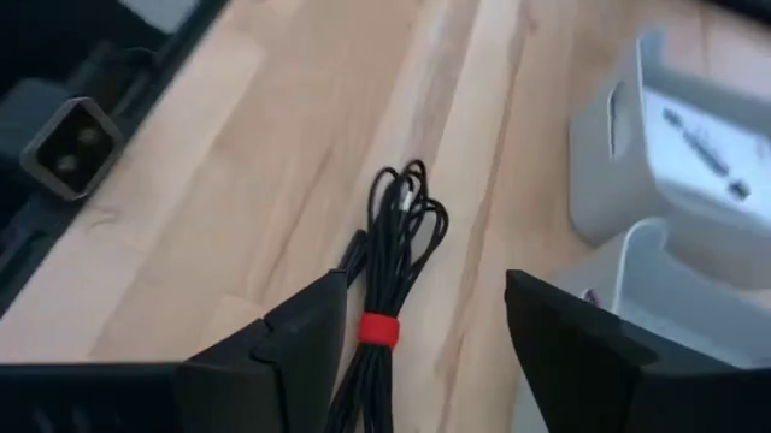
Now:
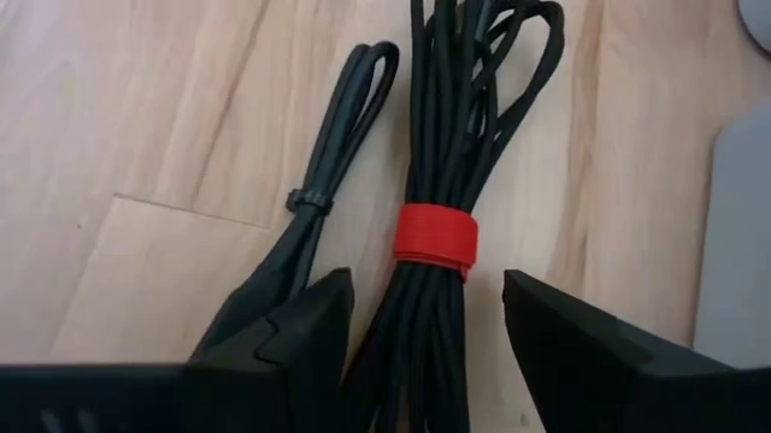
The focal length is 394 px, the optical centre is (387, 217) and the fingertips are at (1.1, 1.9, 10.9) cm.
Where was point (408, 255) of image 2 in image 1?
[364, 340]
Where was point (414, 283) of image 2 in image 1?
[362, 354]
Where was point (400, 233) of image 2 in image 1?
[361, 328]
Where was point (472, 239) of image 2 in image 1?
[396, 331]
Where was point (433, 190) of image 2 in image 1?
[379, 308]
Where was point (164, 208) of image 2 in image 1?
[248, 301]
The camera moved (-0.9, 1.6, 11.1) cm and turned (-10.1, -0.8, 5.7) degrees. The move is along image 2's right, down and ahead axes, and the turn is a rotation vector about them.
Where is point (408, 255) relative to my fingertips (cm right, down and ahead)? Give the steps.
Same point in image 1: (364, 340)
Lens distortion: small
Corrected for the turn = (364, 340) rotated by (10.1, 0.8, -5.7) degrees = (379, 268)
Parallax in x = 379 - 408 = -29 px
Pixels from centre = 379 - 387 = -8 px
Depth = (focal length * move right - pixels from centre * move ahead) / parallax = (394 * (-0.9) - (-8) * 11.1) / (-29) = (-354.6 - (-88.8)) / (-29) = -265.8 / (-29) = 9.2 cm
Right of the camera = (x - centre x) * depth / focal length = (408 - 387) * 9.2 / 394 = 0.5 cm
Down from the camera = (y - centre y) * depth / focal length = (255 - 217) * 9.2 / 394 = 0.9 cm
Offset = (right, down, depth) - fingertips = (0.5, 0.9, 9.2) - (1.1, 1.9, 10.9) = (-0.6, -1.0, -1.7) cm
Between the fingers? maybe
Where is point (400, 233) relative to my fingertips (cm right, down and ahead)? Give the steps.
Same point in image 1: (361, 328)
Lens distortion: small, but the parallax is too slight for a reliable depth
Estimated depth ≈ 9.9 cm
Right of the camera = (x - centre x) * depth / focal length = (400 - 387) * 9.9 / 394 = 0.3 cm
Down from the camera = (y - centre y) * depth / focal length = (233 - 217) * 9.9 / 394 = 0.4 cm
Offset = (right, down, depth) - fingertips = (0.3, 0.4, 9.9) - (1.1, 1.9, 10.9) = (-0.8, -1.5, -1.0) cm
Between the fingers? maybe
